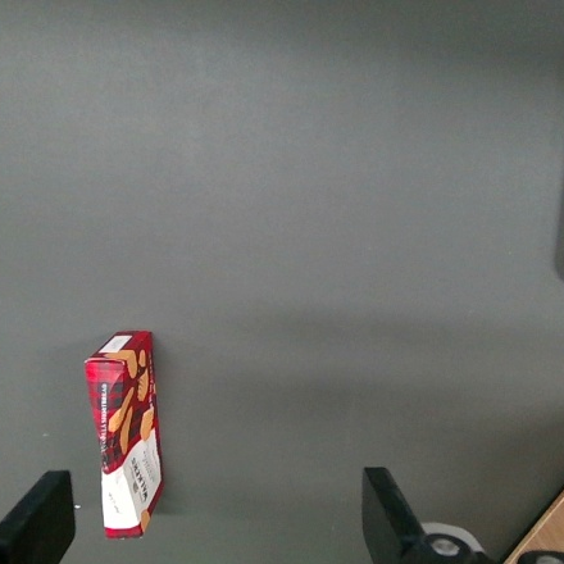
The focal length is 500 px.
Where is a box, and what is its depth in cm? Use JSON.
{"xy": [121, 368], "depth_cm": 50.0}
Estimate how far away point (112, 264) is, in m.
0.577
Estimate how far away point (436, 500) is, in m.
0.642
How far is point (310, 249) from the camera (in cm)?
56.6
